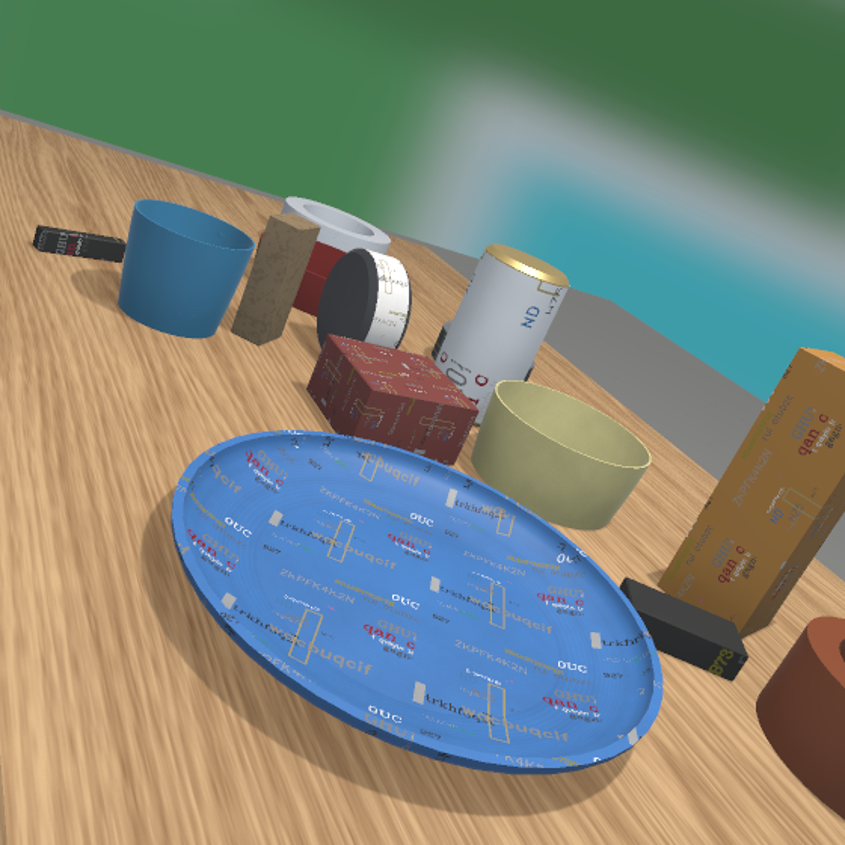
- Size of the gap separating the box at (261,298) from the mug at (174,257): 0.004 meters
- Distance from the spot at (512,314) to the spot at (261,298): 0.173 meters
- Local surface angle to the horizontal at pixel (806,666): 90 deg
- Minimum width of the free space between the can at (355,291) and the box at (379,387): 0.022 meters
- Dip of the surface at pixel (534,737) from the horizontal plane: 16 deg
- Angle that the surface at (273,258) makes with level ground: 90 deg
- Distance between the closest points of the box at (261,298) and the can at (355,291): 0.026 meters
